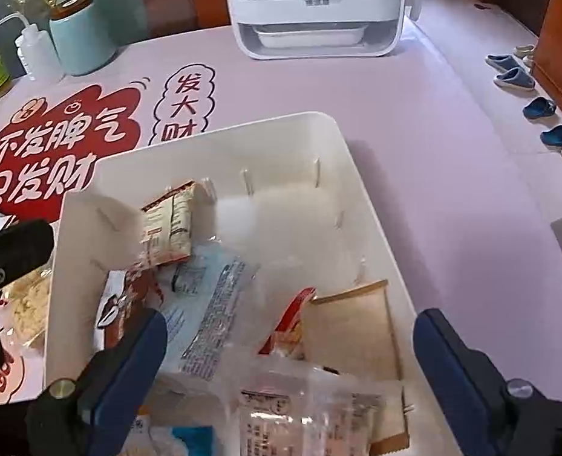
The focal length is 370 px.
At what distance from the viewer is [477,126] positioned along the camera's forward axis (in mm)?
409

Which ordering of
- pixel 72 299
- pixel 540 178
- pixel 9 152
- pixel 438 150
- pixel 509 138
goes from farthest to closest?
pixel 509 138
pixel 540 178
pixel 9 152
pixel 438 150
pixel 72 299

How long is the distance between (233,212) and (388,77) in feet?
0.994

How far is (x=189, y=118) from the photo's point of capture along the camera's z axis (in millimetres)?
458

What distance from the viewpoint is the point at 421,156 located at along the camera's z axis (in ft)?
1.272

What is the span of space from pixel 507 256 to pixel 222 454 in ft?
0.999

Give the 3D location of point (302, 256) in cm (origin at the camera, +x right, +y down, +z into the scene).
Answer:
(1.9, 2.6, 32.8)

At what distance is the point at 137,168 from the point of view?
318 mm

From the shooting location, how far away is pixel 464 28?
1.994 meters

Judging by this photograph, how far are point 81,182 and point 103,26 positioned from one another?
0.335m

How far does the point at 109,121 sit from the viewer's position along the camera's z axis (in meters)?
0.477

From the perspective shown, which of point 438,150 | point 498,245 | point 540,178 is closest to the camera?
point 498,245

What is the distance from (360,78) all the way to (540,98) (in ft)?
5.407

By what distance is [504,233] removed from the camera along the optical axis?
12.70 inches

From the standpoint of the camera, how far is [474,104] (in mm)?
432

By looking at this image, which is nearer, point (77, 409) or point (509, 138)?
point (77, 409)

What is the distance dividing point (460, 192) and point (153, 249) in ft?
1.011

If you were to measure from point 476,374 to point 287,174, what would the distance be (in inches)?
11.67

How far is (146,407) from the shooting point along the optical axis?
0.232 meters

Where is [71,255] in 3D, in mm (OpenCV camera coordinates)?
(-172, 24, 268)

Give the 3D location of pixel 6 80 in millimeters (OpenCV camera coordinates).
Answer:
(-594, -309, 585)

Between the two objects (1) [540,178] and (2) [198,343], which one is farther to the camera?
(1) [540,178]

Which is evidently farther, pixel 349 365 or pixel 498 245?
pixel 498 245
